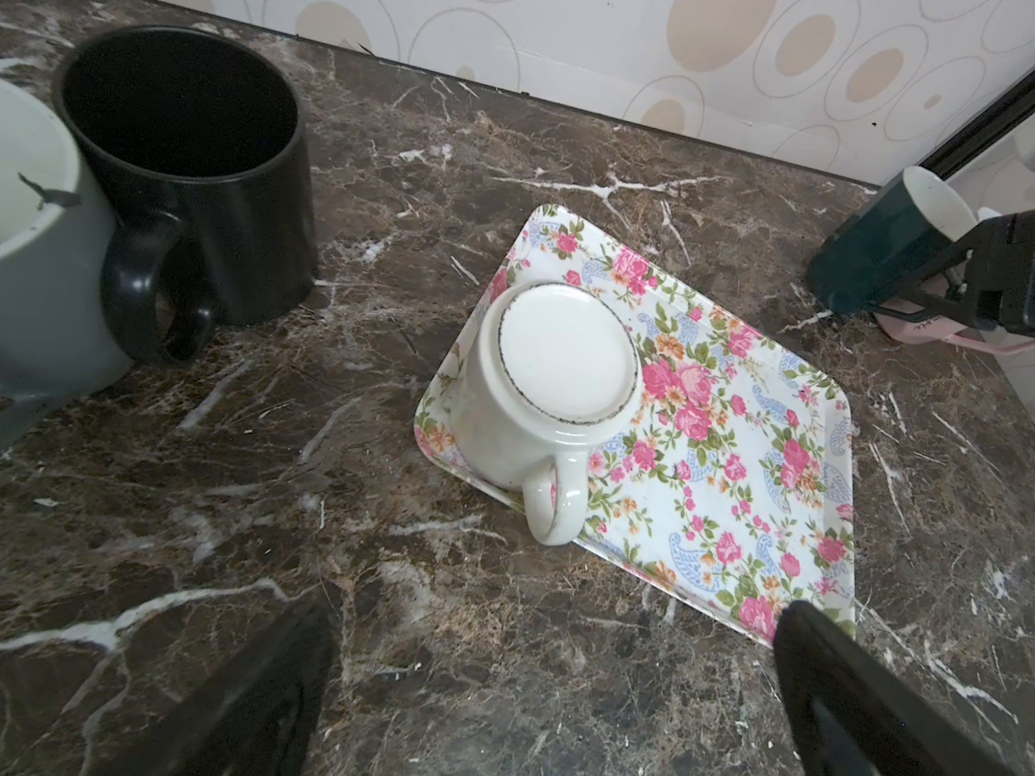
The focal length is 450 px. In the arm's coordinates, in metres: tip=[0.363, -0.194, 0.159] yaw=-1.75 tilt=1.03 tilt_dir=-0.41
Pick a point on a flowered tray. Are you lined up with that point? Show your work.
Flowered tray: at (751, 456)
Going straight down, the gripper lands at: (436, 646)
Gap right in the picture ≈ 0.211 m
Gap up in the picture ≈ 0.111 m
Picture right, in the arm's axes = (cos(yaw), sin(yaw)) = (cos(-1.75), sin(-1.75)) = (-0.178, -0.984)
Picture up, in the arm's axes = (-sin(yaw), cos(yaw)) = (0.984, -0.178)
Move = gap right × picture right + gap up × picture up = 0.211 × (-0.178, -0.984) + 0.111 × (0.984, -0.178) = (0.072, -0.227) m
Goal = tip + move = (0.363, -0.194) + (0.072, -0.227) = (0.435, -0.421) m
Distance to move = √(0.072² + (-0.227)²) = 0.238 m
Lined up (within 0.02 m)? 0.238 ≥ 0.02, so no
